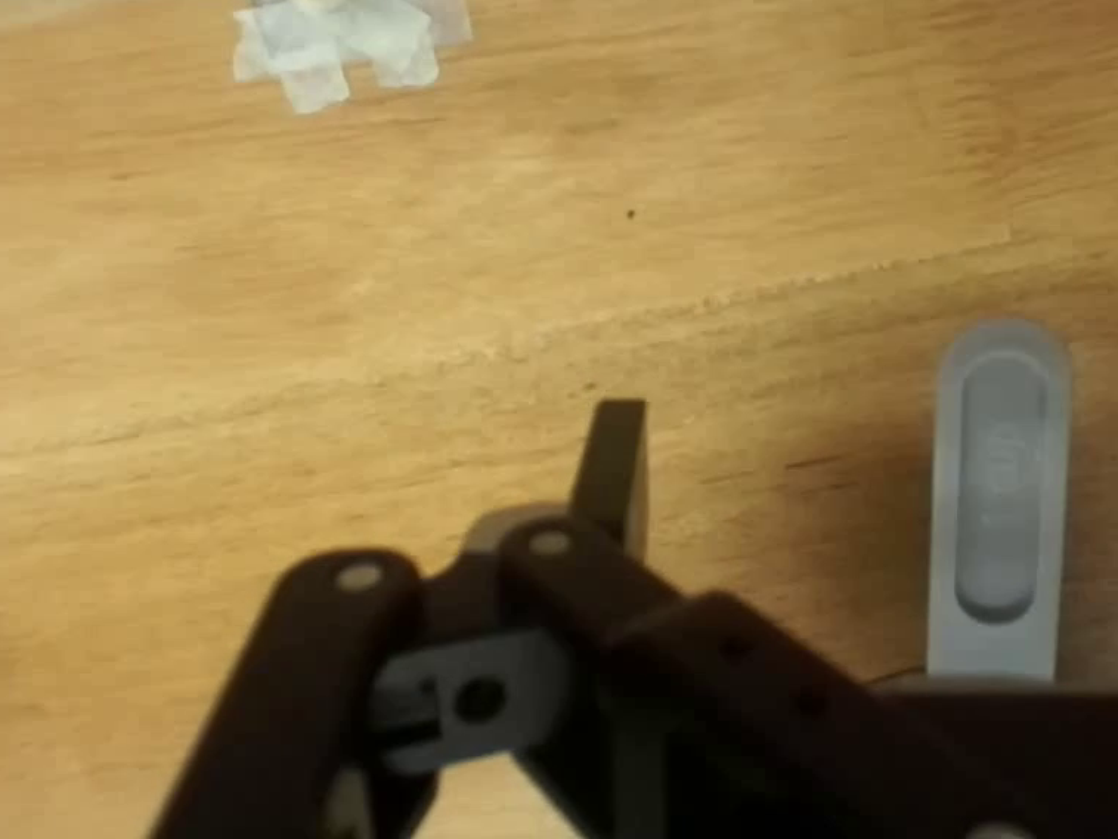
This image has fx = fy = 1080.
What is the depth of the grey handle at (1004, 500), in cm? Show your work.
Real size ≈ 1.9 cm
Edges: (931, 497), (1067, 503)
Apparent size = √((1067 − 931)² + (503 − 497)²) = 136 px
Distance = focal length × real size ÷ apparent size = 1080 × 1.9 ÷ 136 = 15.1 cm
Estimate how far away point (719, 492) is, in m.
0.23
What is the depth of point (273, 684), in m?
0.09
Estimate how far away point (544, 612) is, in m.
0.11
